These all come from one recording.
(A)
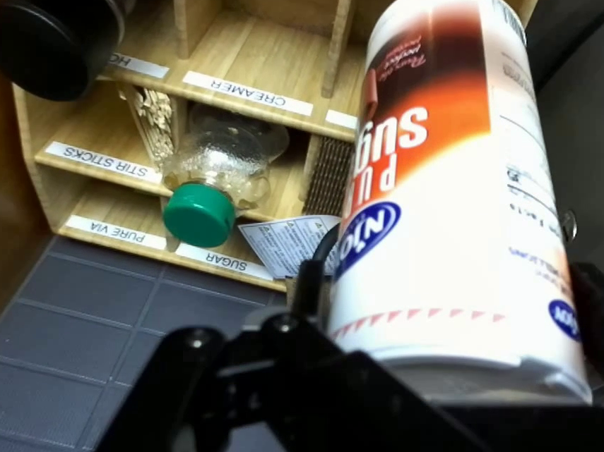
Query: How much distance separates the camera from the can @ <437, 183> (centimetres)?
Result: 15.6 cm
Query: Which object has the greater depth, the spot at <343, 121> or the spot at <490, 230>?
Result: the spot at <343, 121>
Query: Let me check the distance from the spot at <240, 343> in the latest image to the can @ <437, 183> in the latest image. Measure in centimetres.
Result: 7.7 cm
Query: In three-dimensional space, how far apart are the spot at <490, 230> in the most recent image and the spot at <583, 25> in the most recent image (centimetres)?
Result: 28.3 cm
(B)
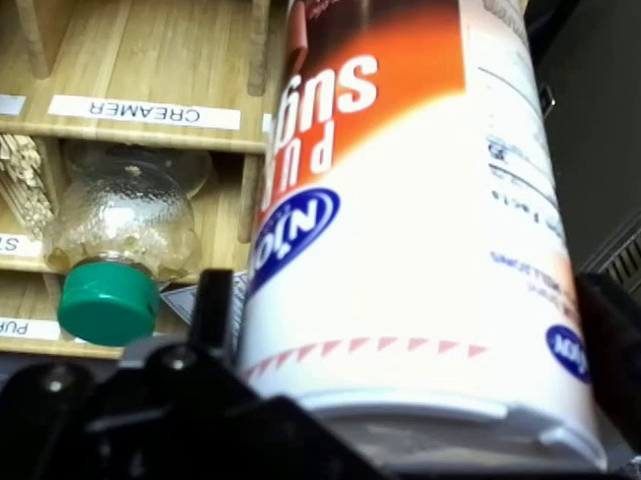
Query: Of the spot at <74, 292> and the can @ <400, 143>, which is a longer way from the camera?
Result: the spot at <74, 292>
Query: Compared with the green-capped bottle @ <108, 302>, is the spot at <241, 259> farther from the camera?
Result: yes
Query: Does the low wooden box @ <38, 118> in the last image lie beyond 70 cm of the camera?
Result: no
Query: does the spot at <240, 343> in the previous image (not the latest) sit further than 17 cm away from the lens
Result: no
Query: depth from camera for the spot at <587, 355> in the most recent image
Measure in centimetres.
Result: 15.9 cm
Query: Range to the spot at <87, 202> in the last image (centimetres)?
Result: 30.1 cm
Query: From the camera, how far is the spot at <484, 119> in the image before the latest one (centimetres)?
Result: 17.3 cm
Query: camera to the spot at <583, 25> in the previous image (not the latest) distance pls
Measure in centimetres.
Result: 34.4 cm
